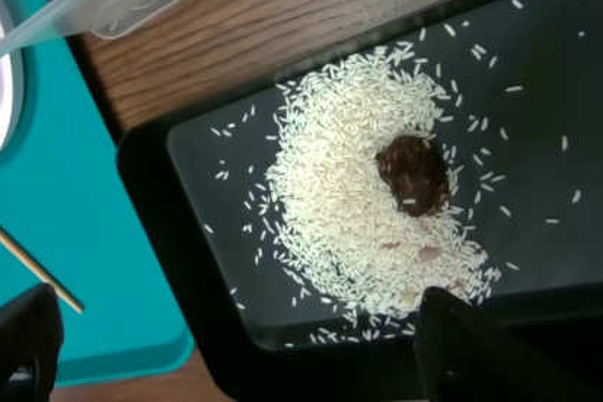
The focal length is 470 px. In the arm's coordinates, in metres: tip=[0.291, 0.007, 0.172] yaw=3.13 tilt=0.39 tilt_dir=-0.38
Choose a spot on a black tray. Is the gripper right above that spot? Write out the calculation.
Black tray: pixel (587, 313)
Spot straight below the gripper: (355, 115)
Error right in the picture ~ 0.121 m
Error up in the picture ~ -0.092 m
Picture right, in the arm's axes = (cos(yaw), sin(yaw)) = (cos(3.13), sin(3.13)) = (-1.000, 0.012)
Picture up, in the arm's axes = (-sin(yaw), cos(yaw)) = (-0.012, -1.000)
Move = error right * picture right + error up * picture up = 0.121 * (-1.000, 0.012) + (-0.092) * (-0.012, -1.000) = (-0.120, 0.093) m
New position = tip + move = (0.291, 0.007) + (-0.120, 0.093) = (0.171, 0.100) m
Distance to move = sqrt((-0.120)**2 + 0.093**2) = 0.152 m
Lined up (within 0.02 m)? 0.152 >= 0.02, so no
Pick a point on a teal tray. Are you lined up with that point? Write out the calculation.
Teal tray: pixel (47, 191)
Spot straight below the gripper: (355, 115)
Error right in the picture ~ -0.223 m
Error up in the picture ~ -0.080 m
Picture right, in the arm's axes = (cos(yaw), sin(yaw)) = (cos(3.13), sin(3.13)) = (-1.000, 0.012)
Picture up, in the arm's axes = (-sin(yaw), cos(yaw)) = (-0.012, -1.000)
Move = error right * picture right + error up * picture up = -0.223 * (-1.000, 0.012) + (-0.080) * (-0.012, -1.000) = (0.224, 0.077) m
New position = tip + move = (0.291, 0.007) + (0.224, 0.077) = (0.515, 0.084) m
Distance to move = sqrt(0.224**2 + 0.077**2) = 0.237 m
Lined up (within 0.02 m)? 0.237 >= 0.02, so no
